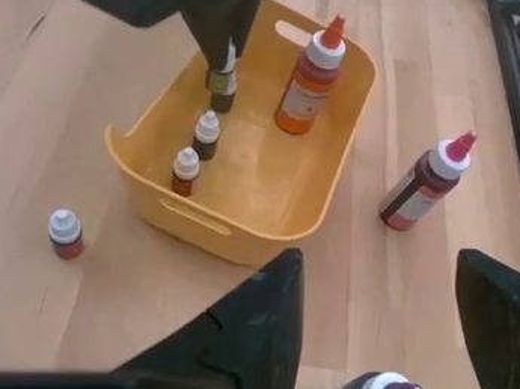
(1) Before I do anything, I need to know how wide the red-topped bottle at 431,180 is. A rough figure will do. Tell me briefly.
Solution: Around 3 centimeters, I'd say.
(2) What distance is there between the red-topped bottle at 431,180 and the red nozzle at 457,150? A rough figure will do. Tell me briefly.
Solution: ~3 centimeters
(3) The red-topped bottle at 431,180 is how far from the camera? A rough figure will do. Tell me briefly.
Solution: About 37 centimeters.
(4) What's the camera's distance to the red nozzle at 457,150? A rough figure will do. Answer in a sentence.
Solution: Its depth is about 35 centimeters.
